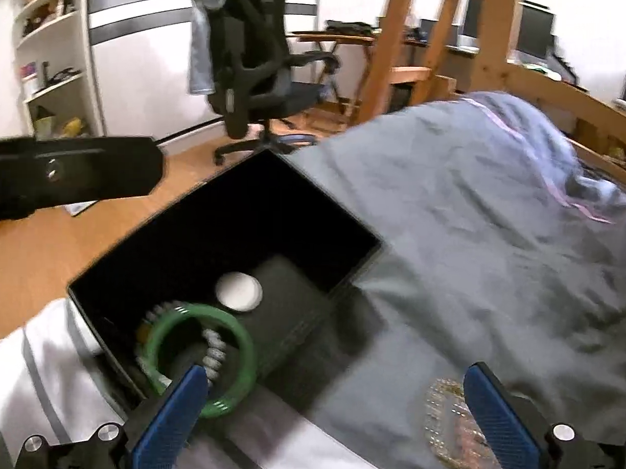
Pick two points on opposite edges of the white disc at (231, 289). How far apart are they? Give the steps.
True size ~ 3.6 cm
Opposite edges: (216, 284), (261, 299)
Size in pixels = sqrt((261 - 216)**2 + (299 - 284)**2) = 47 px
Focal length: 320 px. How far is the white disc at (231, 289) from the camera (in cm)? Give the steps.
Distance = focal length * true size / size in pixels = 320 * 3.6 / 47 = 24.5 cm
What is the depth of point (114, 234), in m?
1.154
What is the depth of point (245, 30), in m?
0.972
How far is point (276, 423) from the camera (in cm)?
18.5
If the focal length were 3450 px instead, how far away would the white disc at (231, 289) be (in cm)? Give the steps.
Distance = focal length * true size / size in pixels = 3450 * 3.6 / 47 = 264.3 cm
